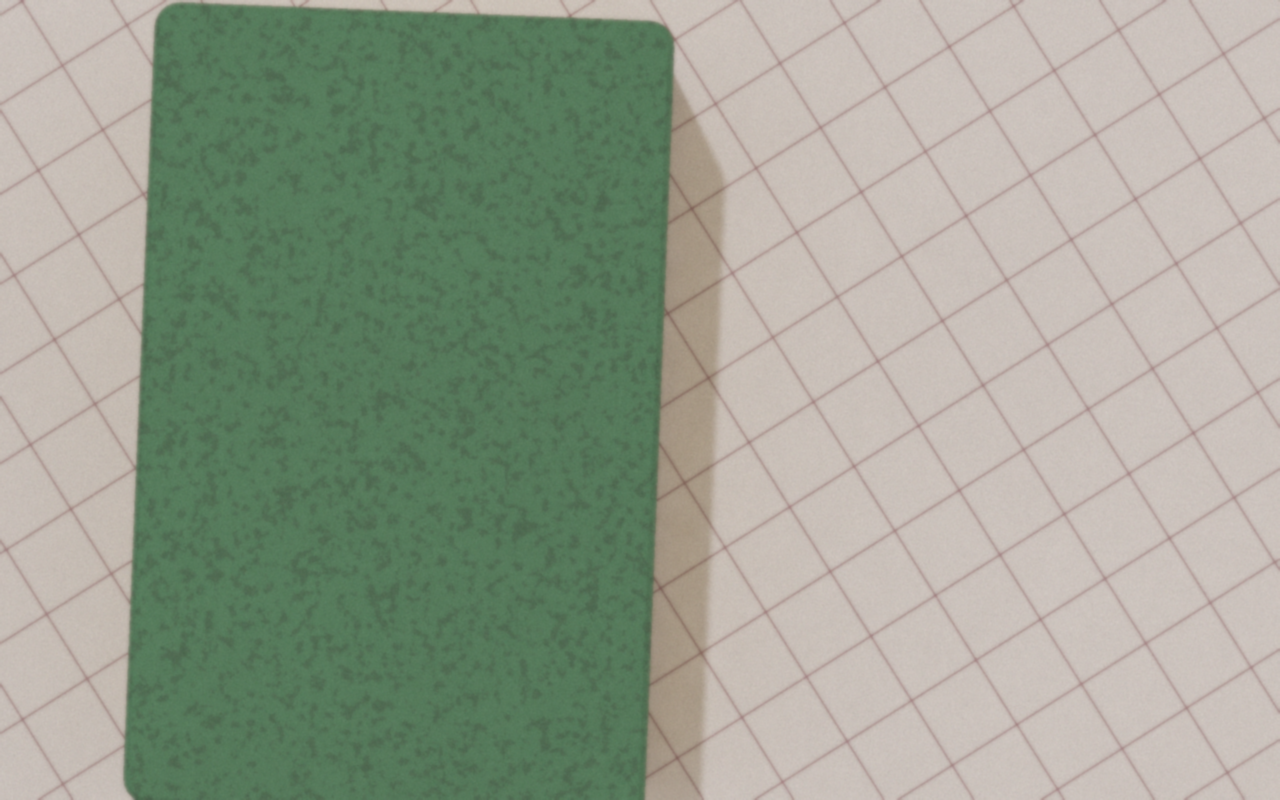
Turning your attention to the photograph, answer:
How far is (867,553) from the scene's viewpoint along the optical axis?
0.537m

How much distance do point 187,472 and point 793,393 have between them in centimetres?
9.6

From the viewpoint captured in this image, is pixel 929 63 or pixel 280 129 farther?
pixel 929 63

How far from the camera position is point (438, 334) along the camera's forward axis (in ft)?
1.631

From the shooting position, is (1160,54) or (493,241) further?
(1160,54)

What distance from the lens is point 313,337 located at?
0.497 meters

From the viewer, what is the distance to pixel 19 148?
53.8cm

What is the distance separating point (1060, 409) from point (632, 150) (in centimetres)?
8.5

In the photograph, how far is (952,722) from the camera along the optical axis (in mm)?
537

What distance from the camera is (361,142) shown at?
49.8cm

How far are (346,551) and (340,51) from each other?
0.070m

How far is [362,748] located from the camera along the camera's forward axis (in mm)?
496

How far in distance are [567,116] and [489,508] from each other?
5.6 cm

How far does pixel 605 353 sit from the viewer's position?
1.631 ft

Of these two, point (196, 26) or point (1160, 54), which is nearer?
point (196, 26)

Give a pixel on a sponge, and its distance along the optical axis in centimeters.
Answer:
(398,405), 49.7 centimeters

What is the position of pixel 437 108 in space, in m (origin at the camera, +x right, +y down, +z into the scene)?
(-0.028, -0.041, 0.498)

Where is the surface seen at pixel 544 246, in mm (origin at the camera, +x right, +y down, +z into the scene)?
(-13, -22, 497)
